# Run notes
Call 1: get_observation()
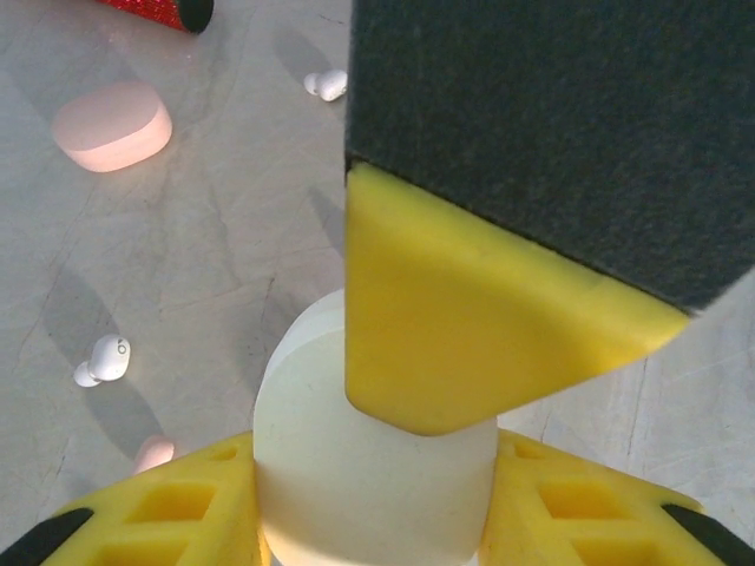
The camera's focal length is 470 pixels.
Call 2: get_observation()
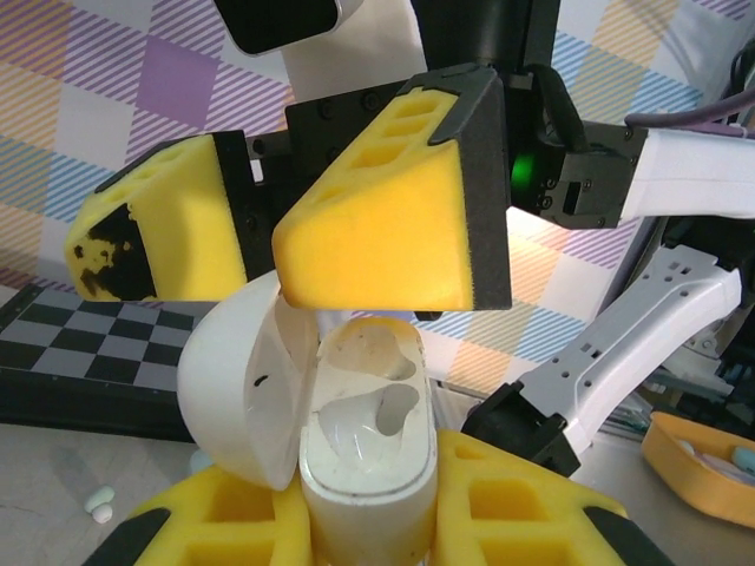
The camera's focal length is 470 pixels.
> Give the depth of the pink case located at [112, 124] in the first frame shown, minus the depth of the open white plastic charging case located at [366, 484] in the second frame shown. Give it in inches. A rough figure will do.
7 inches.
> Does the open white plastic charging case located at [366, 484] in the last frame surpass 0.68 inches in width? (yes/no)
Yes.
